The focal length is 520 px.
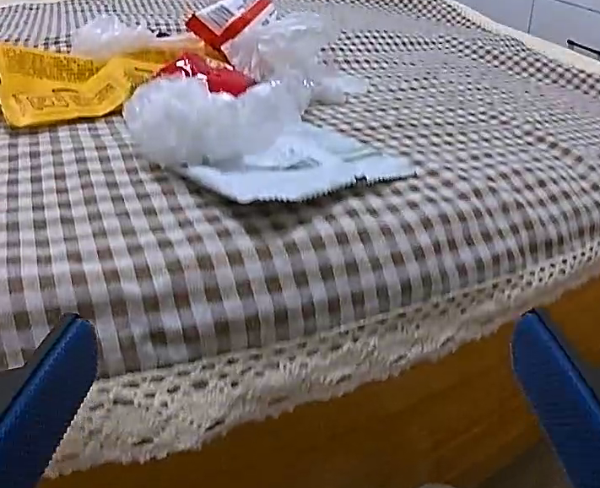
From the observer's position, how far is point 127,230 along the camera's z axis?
0.217m

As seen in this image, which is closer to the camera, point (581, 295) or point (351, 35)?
point (581, 295)

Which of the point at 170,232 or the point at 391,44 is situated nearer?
the point at 170,232

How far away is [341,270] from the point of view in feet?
0.755

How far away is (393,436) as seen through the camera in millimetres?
304

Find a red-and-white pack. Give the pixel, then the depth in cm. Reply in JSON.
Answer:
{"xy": [229, 16], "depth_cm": 39.7}

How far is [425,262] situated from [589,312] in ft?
0.729

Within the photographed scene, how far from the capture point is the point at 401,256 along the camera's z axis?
0.802 ft

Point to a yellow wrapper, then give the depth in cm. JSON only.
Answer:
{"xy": [55, 92], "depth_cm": 31.5}

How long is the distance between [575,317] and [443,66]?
34.3 cm

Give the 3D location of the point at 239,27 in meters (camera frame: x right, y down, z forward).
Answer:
(-0.050, -0.175, 0.396)

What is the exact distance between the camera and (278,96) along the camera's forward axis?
242 mm

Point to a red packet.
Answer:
(217, 73)

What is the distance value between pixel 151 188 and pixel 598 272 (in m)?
0.304

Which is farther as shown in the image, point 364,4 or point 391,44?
point 364,4

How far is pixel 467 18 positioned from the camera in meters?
0.840

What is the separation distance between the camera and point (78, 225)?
0.215 meters

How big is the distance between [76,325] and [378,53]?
55.1 centimetres

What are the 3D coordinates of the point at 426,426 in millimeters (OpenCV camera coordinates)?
(82, 122, 323)

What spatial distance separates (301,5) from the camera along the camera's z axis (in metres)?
0.842
